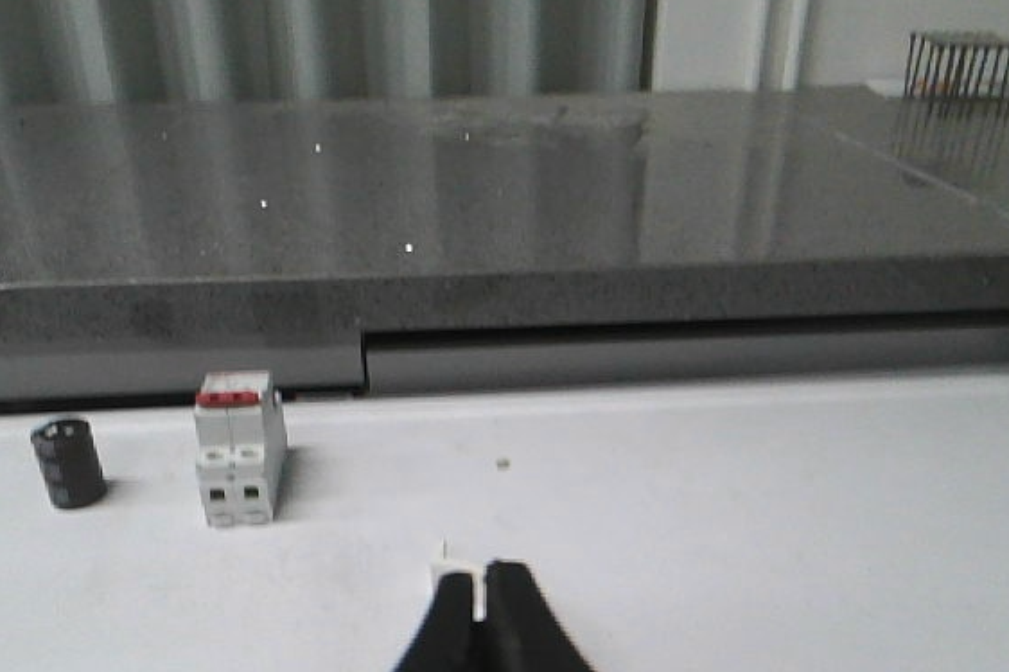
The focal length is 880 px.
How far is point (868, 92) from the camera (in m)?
1.075
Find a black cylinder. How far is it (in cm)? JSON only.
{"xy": [65, 451], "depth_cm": 48.1}
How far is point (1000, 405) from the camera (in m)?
0.595
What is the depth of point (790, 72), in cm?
109.3
